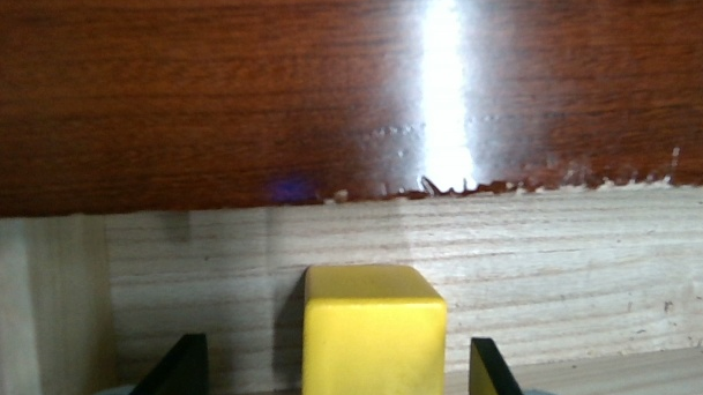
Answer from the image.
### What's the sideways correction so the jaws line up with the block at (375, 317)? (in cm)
Right by 1.2 centimeters

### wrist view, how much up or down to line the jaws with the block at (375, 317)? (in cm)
Up by 1.7 centimeters

